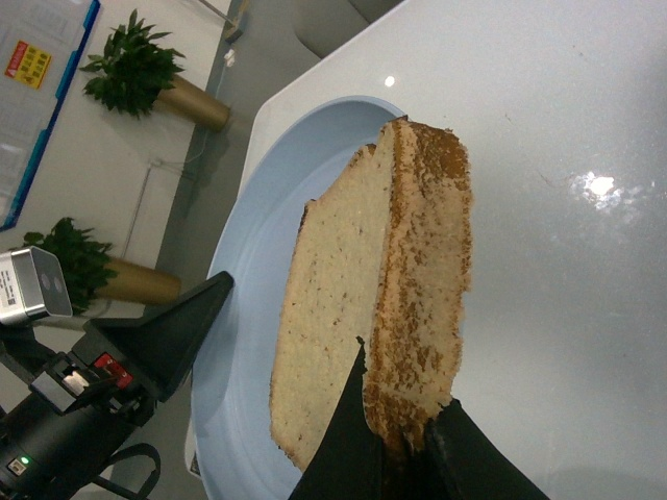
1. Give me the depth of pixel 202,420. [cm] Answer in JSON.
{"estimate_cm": 23.8}
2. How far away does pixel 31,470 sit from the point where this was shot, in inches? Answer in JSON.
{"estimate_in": 7.9}
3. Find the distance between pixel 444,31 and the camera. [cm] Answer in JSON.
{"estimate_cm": 57.6}
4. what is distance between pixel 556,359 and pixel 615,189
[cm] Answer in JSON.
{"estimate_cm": 15.8}
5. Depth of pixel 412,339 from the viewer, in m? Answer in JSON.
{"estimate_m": 0.072}
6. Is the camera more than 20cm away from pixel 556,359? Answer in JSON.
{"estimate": true}
